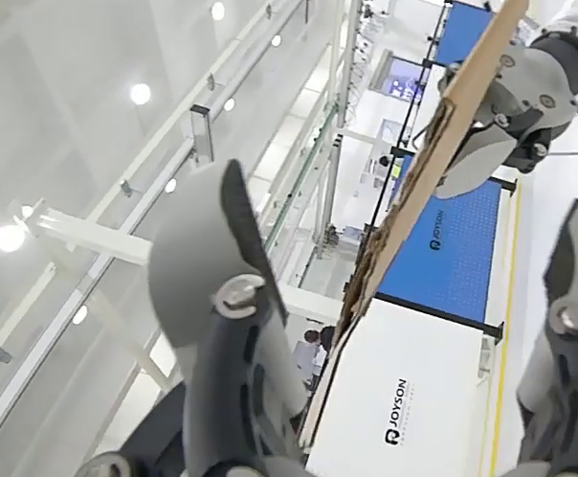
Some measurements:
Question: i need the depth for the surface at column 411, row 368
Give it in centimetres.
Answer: 292.2 cm

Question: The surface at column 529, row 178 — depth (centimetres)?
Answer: 330.5 cm

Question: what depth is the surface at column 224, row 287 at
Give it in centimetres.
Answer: 9.8 cm

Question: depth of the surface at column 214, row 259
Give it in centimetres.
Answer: 10.2 cm

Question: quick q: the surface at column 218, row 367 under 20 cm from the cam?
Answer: Yes

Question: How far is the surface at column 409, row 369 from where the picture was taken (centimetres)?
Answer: 292.3 cm

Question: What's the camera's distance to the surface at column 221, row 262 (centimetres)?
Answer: 10.1 cm

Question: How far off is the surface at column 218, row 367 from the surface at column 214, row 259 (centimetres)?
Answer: 2.5 cm

